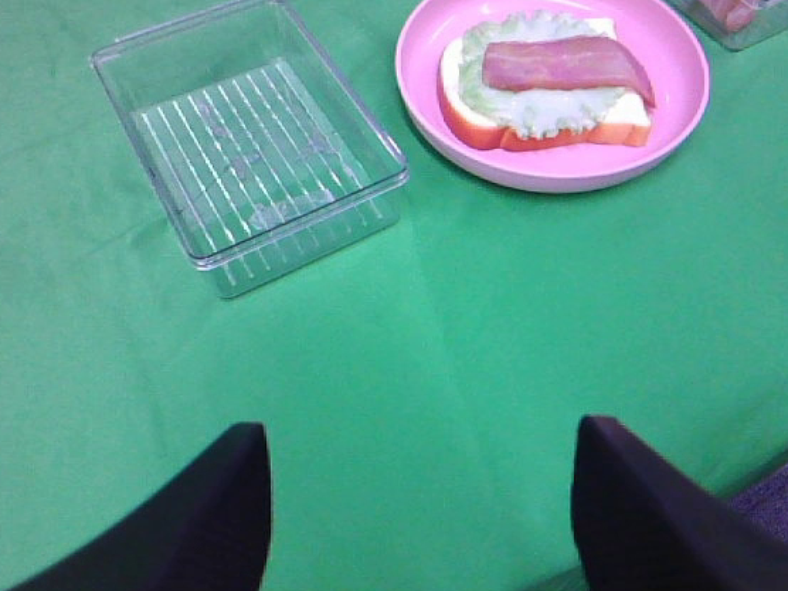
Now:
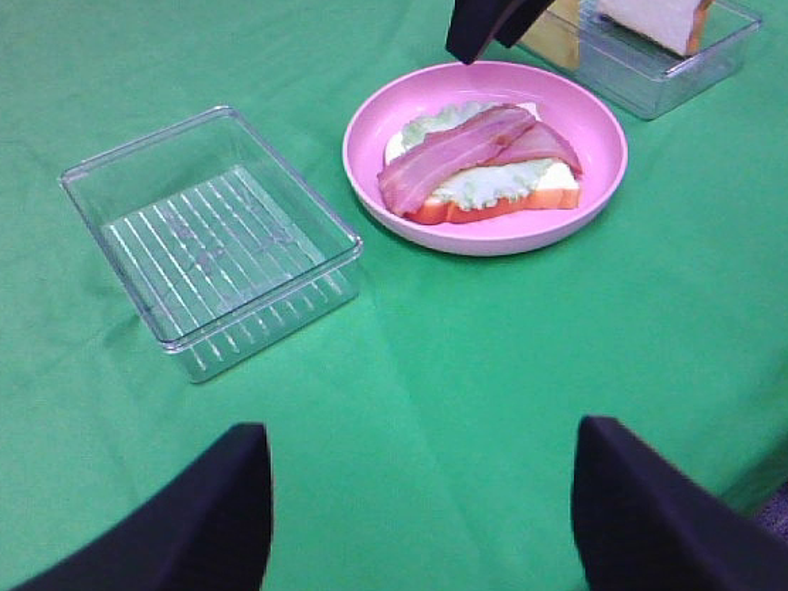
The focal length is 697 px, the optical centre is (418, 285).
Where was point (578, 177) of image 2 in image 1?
[651, 112]
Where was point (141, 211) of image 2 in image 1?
[174, 101]
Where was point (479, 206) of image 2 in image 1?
[539, 135]
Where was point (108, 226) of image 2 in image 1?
[140, 114]
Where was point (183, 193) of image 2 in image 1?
[220, 84]
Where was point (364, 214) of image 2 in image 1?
[412, 130]
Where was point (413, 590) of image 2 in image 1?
[431, 538]
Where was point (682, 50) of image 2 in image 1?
out of view
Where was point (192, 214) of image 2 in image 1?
[228, 110]
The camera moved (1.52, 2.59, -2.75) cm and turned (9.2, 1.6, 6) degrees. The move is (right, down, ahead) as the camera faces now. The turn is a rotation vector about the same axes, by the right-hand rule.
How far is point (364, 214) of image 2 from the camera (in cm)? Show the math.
In image 1: (412, 130)
Lens distortion: small
Without the rotation = (412, 130) rotated by (-9.2, -1.6, -6) degrees = (383, 247)
Shift in y = 247 - 214 = 33 px
Pixels from centre = 247 - 285 = -38 px
Depth = (focal length · move down - pixels from centre · move ahead) / shift = (697 · 2.59 - (-38) · (-2.75)) / 33 = (1805.23 - 104.5) / 33 = 1700.73 / 33 = 51.5 cm
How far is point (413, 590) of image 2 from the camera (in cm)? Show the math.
In image 1: (431, 538)
Lens distortion: small
Without the rotation = (431, 538) rotated by (-9.2, -1.6, -6) degrees = (446, 671)
Shift in y = 671 - 590 = 81 px
Pixels from centre = 671 - 285 = 386 px
Depth = (focal length · move down - pixels from centre · move ahead) / shift = (697 · 2.59 - 386 · (-2.75)) / 81 = (1805.23 - (-1061.5)) / 81 = 2866.73 / 81 = 35.4 cm
